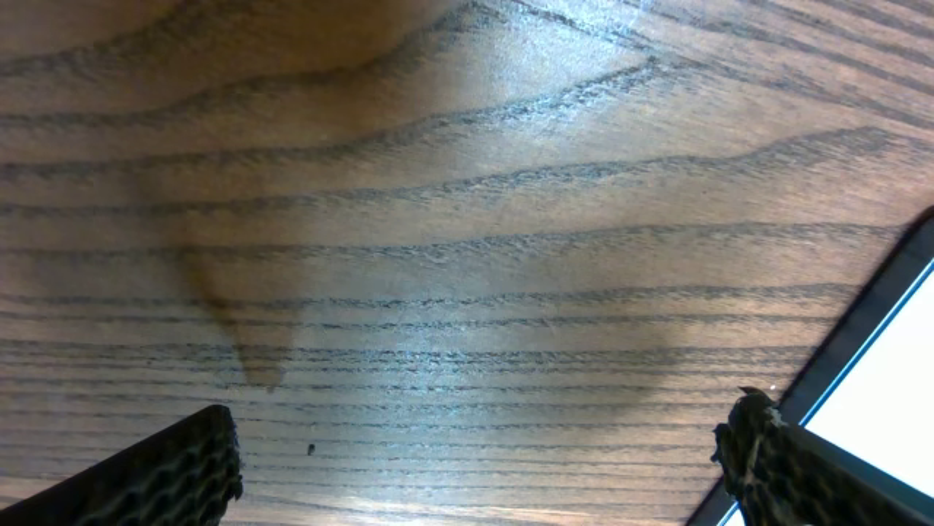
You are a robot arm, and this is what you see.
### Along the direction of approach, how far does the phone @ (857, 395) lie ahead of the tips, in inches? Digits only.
1.0

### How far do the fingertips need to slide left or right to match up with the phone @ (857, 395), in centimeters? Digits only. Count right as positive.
10.4

